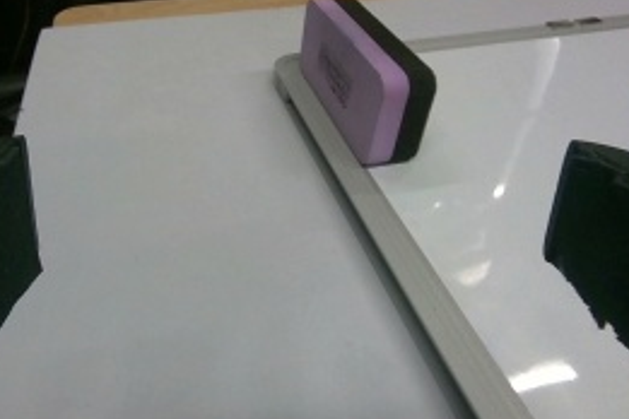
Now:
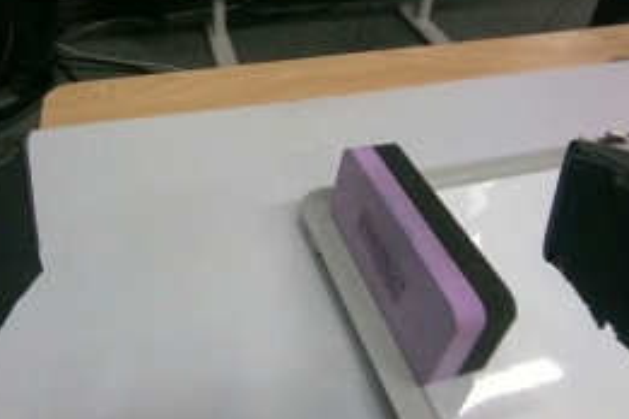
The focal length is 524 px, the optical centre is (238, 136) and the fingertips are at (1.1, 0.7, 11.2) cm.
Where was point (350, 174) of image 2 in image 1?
[312, 20]
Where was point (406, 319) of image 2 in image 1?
[351, 115]
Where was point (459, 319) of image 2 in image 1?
[386, 83]
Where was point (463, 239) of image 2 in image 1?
[396, 42]
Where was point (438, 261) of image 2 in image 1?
[373, 53]
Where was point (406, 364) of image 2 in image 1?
[351, 153]
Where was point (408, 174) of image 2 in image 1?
[359, 12]
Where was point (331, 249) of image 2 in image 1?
[300, 93]
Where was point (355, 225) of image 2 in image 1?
[316, 61]
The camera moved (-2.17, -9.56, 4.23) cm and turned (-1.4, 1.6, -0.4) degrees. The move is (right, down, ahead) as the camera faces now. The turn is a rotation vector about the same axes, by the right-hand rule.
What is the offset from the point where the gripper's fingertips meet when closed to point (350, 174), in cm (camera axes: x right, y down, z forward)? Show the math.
Match in image 1: (312, 20)
Lens distortion: small
Corrected for the turn = (312, 20) rotated by (1.4, -1.6, 0.4) degrees = (298, 7)
Shift in y = 7 - 174 = -167 px
Pixels from centre = 7 - 136 = -129 px
Depth = (focal length * move down - pixels from centre * move ahead) / shift = (524 * (-9.56) - (-129) * 4.23) / (-167) = (-5009.44 - (-545.67)) / (-167) = -4463.77 / (-167) = 26.7 cm
Right of the camera = (x - centre x) * depth / focal length = (350 - 238) * 26.7 / 524 = 5.7 cm
Down from the camera = (y - centre y) * depth / focal length = (174 - 136) * 26.7 / 524 = 1.9 cm
From the fingertips = (right, down, depth) - fingertips = (5.7, 1.9, 26.7) - (1.1, 0.7, 11.2) = (4.6, 1.2, 15.5) cm
Between the fingers? no
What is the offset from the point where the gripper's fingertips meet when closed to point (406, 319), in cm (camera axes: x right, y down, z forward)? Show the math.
Match in image 1: (351, 115)
Lens distortion: small
Corrected for the turn = (351, 115) rotated by (1.4, -1.6, 0.4) degrees = (336, 103)
Shift in y = 103 - 319 = -216 px
Pixels from centre = 103 - 136 = -33 px
Depth = (focal length * move down - pixels from centre * move ahead) / shift = (524 * (-9.56) - (-33) * 4.23) / (-216) = (-5009.44 - (-139.59)) / (-216) = -4869.85 / (-216) = 22.5 cm
Right of the camera = (x - centre x) * depth / focal length = (406 - 238) * 22.5 / 524 = 7.2 cm
Down from the camera = (y - centre y) * depth / focal length = (319 - 136) * 22.5 / 524 = 7.9 cm
From the fingertips = (right, down, depth) - fingertips = (7.2, 7.9, 22.5) - (1.1, 0.7, 11.2) = (6.1, 7.2, 11.3) cm
Between the fingers? no
